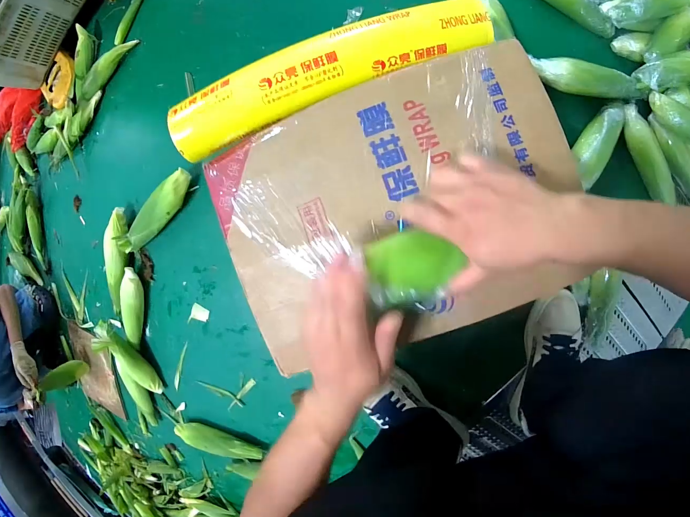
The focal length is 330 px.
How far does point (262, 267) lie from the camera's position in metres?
0.389

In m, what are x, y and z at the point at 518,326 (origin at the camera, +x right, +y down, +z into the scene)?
(0.310, 0.126, 0.521)

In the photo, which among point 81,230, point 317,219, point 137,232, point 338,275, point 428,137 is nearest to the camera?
point 338,275

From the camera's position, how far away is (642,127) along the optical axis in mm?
360

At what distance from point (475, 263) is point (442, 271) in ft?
0.110

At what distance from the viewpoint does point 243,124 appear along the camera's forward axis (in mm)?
355

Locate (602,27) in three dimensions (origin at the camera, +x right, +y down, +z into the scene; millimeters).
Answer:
(472, -435, 345)

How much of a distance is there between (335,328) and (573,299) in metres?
0.440

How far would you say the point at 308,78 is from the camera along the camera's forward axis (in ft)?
1.064

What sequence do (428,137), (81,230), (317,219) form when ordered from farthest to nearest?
(81,230)
(317,219)
(428,137)

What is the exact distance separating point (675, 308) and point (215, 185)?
890 millimetres

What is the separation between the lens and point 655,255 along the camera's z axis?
18.7 centimetres

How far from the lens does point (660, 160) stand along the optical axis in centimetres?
36.2

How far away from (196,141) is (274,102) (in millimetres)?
111

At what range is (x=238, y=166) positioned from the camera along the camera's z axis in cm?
37.8

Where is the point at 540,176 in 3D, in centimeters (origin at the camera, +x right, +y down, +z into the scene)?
(21.1, -8.9, 30.2)

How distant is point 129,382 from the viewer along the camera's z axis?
2.286 ft

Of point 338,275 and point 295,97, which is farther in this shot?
point 295,97

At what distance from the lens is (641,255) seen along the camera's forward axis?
0.195 metres

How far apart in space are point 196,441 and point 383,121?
0.795 m

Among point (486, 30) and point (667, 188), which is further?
point (667, 188)

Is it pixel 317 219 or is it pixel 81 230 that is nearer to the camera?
pixel 317 219

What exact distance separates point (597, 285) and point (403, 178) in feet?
1.342
